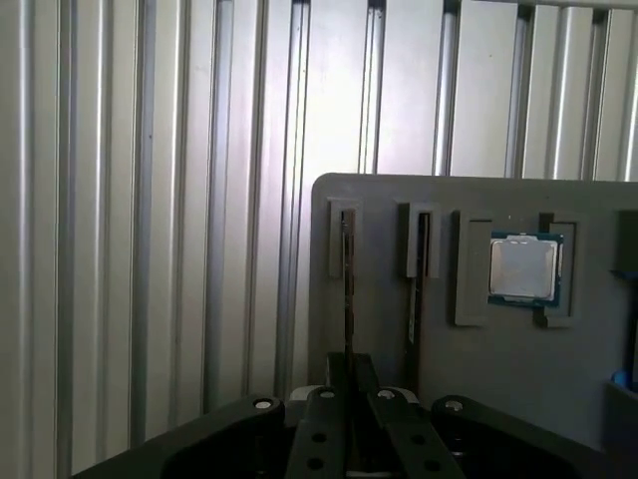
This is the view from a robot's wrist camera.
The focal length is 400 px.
How wide is the square chip, so I know how far to open the claw?
[1] 32 millimetres [2] 49 millimetres
1
